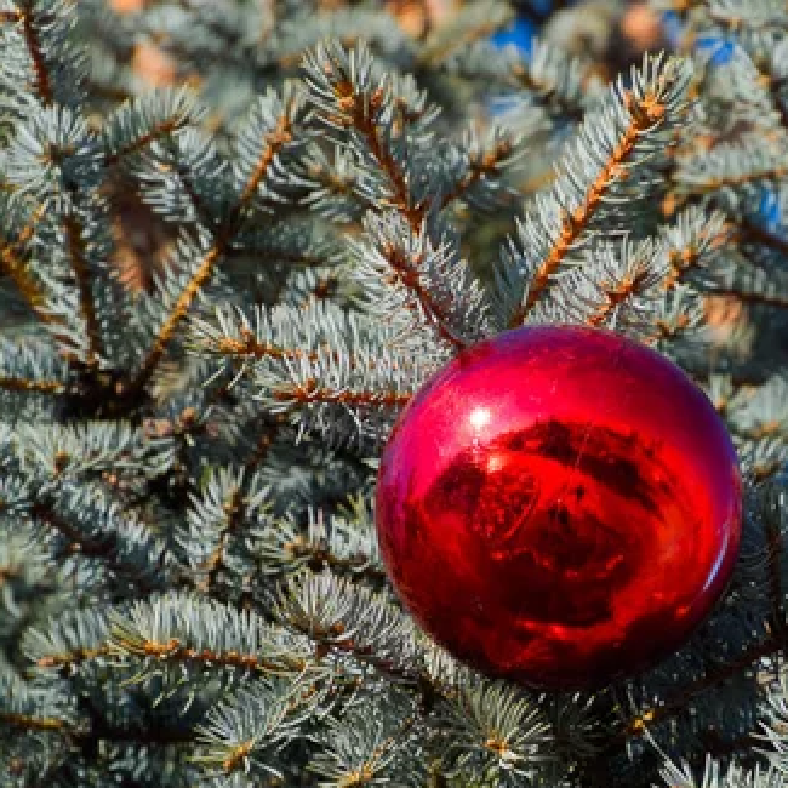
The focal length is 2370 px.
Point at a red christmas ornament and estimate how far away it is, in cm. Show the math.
Location: (561, 507)
Endpoints: (377, 493), (735, 522)
Apparent span = √((735 − 377)² + (522 − 493)²) = 359 px
Actual span ≈ 13.8 cm
Distance = focal length × actual span ÷ apparent span = 2370 × 13.8 ÷ 359 = 91.1 cm
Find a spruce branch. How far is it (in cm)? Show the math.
Location: (595, 178)
Endpoints: (507, 326), (677, 61)
Apparent span = √((677 − 507)² + (326 − 61)²) = 315 px
Actual span ≈ 13.6 cm
Distance = focal length × actual span ÷ apparent span = 2370 × 13.6 ÷ 315 = 102.3 cm
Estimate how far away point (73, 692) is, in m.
1.146
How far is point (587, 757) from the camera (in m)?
1.014
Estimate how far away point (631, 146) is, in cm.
101.6
